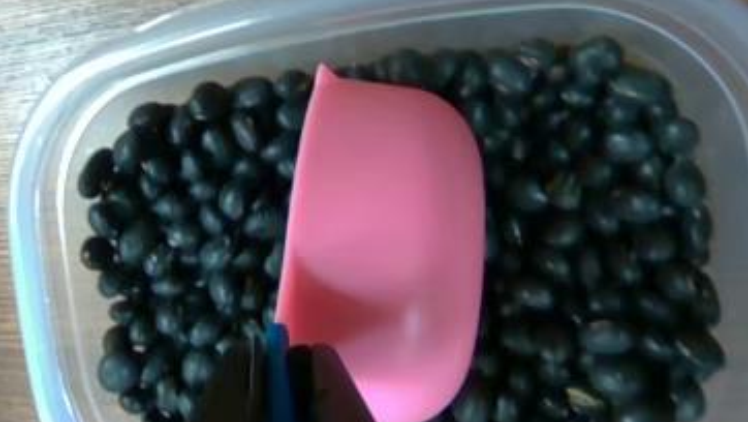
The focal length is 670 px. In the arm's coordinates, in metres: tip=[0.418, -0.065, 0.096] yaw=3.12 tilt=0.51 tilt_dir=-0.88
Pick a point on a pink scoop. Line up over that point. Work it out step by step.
Pink scoop: pixel (383, 238)
Spot straight below the gripper: (328, 324)
Gap right in the picture ≈ 0.008 m
Gap up in the picture ≈ 0.014 m
Picture right, in the arm's axes = (cos(yaw), sin(yaw)) = (cos(3.12), sin(3.12)) = (-1.000, 0.022)
Picture up, in the arm's axes = (-sin(yaw), cos(yaw)) = (-0.022, -1.000)
Move = gap right × picture right + gap up × picture up = 0.008 × (-1.000, 0.022) + 0.014 × (-0.022, -1.000) = (-0.008, -0.014) m
Target = tip + move = (0.418, -0.065) + (-0.008, -0.014) = (0.410, -0.079) m
Distance to move = √((-0.008)² + (-0.014)²) = 0.016 m
Lined up to begin with (within 0.02 m)? 0.016 < 0.02, so yes
